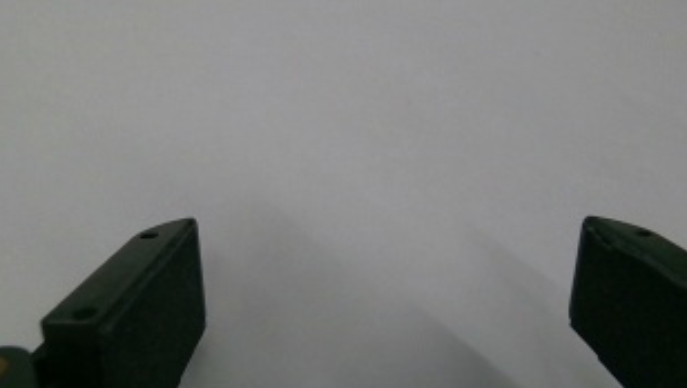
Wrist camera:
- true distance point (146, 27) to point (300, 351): 114 mm
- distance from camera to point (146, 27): 157 mm
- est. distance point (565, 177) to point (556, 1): 107 mm
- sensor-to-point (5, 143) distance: 123 mm
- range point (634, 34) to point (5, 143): 249 mm
